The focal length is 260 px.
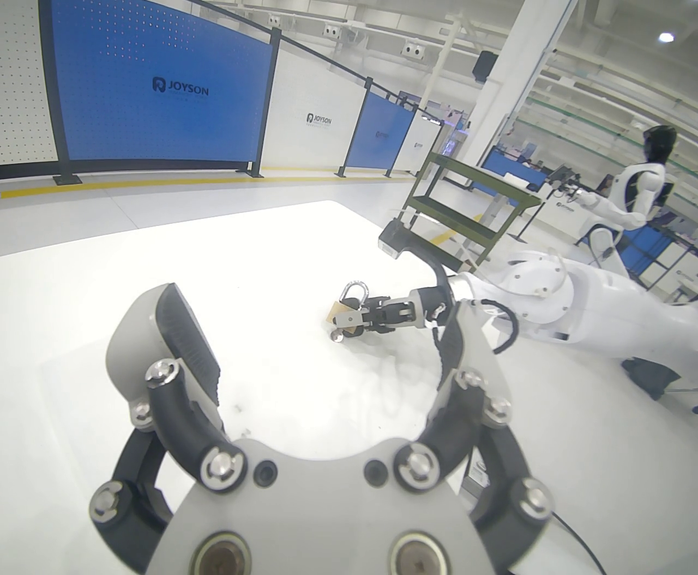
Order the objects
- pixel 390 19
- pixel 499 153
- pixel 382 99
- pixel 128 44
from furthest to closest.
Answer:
pixel 499 153 > pixel 390 19 > pixel 382 99 > pixel 128 44

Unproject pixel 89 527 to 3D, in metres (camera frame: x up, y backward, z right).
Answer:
(-0.169, -0.161, -0.172)

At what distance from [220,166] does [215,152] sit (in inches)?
5.09

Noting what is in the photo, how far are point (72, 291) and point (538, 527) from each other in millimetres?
440

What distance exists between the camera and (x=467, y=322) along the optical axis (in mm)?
104

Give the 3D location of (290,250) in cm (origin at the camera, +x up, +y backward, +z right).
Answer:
(8.0, -52.8, -8.0)

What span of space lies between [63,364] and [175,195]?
1.872 metres

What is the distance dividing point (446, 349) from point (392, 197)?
147.91 inches

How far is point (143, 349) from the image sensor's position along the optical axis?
8.3cm

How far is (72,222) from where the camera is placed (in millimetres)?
1249

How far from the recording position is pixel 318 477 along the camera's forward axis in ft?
0.185

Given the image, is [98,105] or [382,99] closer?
[98,105]

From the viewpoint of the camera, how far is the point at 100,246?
0.364 m

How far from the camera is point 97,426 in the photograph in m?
0.210

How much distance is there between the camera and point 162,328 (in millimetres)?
87

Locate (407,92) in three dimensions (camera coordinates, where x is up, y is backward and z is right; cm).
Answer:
(344.4, -439.7, 134.1)

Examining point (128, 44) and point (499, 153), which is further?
point (499, 153)

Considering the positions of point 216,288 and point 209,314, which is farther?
point 216,288

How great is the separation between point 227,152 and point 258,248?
213.0 centimetres

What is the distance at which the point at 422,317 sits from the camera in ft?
1.076

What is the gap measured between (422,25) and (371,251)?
5.471 meters

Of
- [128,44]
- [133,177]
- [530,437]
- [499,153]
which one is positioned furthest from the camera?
[499,153]

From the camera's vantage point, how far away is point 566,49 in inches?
132.82
